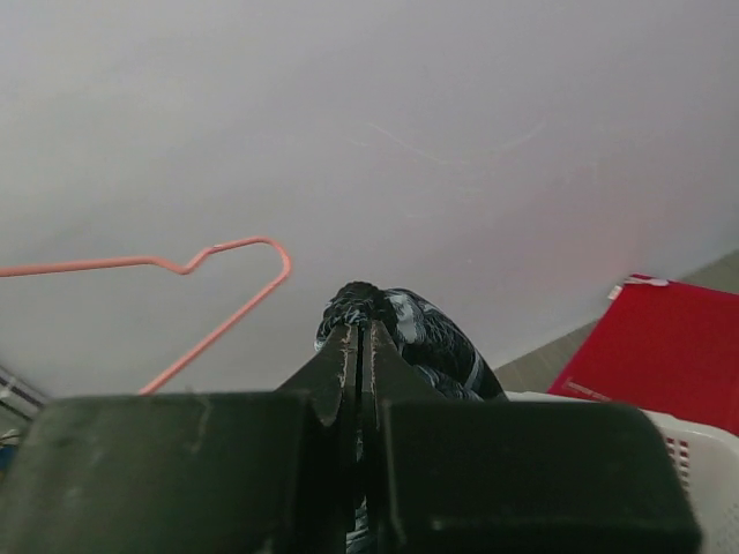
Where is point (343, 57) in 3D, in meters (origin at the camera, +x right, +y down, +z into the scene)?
(-0.027, -0.215, 0.440)

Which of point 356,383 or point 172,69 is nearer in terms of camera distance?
point 356,383

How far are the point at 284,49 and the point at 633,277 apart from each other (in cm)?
56.9

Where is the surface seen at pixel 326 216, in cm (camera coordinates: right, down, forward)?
(-5.3, -7.0, 52.9)

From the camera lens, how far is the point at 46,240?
484 mm

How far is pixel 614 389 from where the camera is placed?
0.556 metres

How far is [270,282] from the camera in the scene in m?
0.563

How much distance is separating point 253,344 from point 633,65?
567mm

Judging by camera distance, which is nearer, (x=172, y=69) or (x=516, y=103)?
(x=172, y=69)

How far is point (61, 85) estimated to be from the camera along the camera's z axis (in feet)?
1.349

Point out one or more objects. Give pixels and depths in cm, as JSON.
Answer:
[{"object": "cloth", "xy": [416, 329], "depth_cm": 15.9}]

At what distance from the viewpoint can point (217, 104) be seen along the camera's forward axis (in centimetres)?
44.3

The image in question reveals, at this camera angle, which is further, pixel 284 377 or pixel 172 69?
pixel 284 377

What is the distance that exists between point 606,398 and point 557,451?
0.602 meters

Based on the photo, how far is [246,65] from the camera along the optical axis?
1.407 ft

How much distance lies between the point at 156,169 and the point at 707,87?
627 mm

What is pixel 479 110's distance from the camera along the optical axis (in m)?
0.492

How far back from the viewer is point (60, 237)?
1.592 ft
